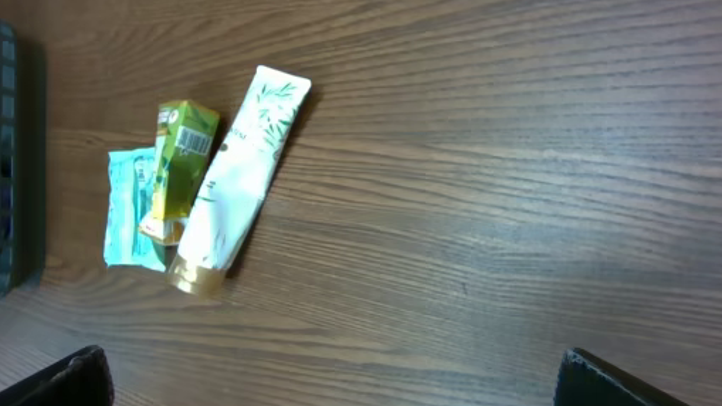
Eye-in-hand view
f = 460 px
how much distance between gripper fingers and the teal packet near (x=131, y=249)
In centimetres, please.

42.3

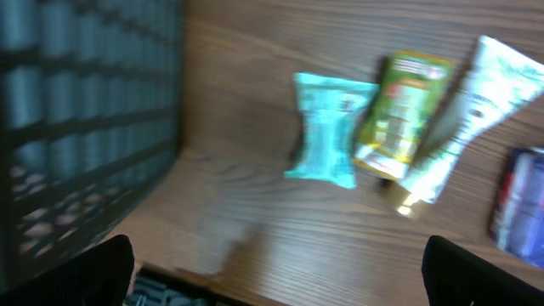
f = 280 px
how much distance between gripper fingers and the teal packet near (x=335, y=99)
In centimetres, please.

24.9

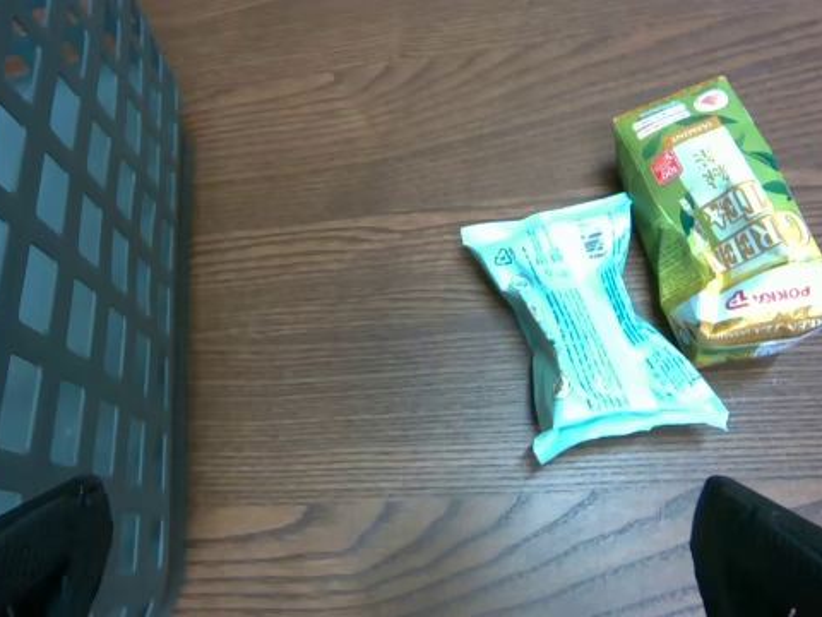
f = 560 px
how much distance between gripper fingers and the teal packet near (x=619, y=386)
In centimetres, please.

17.3

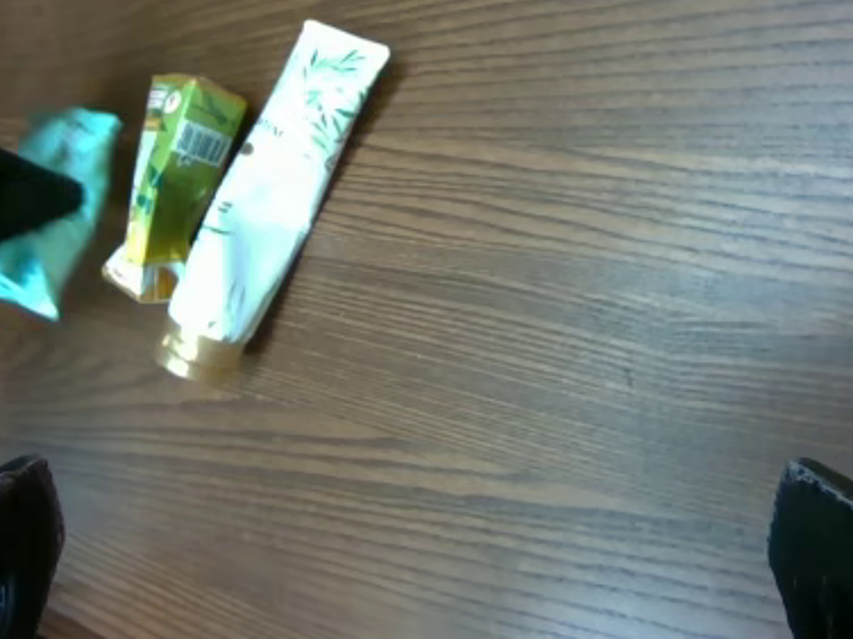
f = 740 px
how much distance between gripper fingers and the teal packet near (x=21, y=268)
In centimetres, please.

40.4

